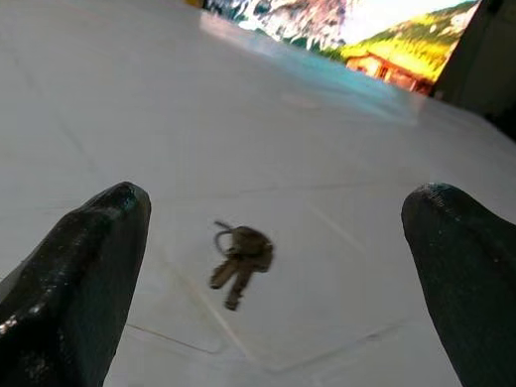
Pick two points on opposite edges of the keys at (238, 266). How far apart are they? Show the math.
True span ≈ 2.4 cm
Edges: (219, 265), (268, 269)
Apparent span = √((268 - 219)² + (269 - 265)²) = 49 px
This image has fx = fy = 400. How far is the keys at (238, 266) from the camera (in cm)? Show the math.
Distance from the camera = focal length · true span / apparent span = 400 · 2.4 / 49 = 19.6 cm
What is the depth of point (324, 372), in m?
0.152
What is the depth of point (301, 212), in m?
0.249
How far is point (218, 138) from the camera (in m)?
0.308
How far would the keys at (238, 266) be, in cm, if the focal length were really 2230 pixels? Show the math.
Distance from the camera = focal length · true span / apparent span = 2230 · 2.4 / 49 = 109.2 cm
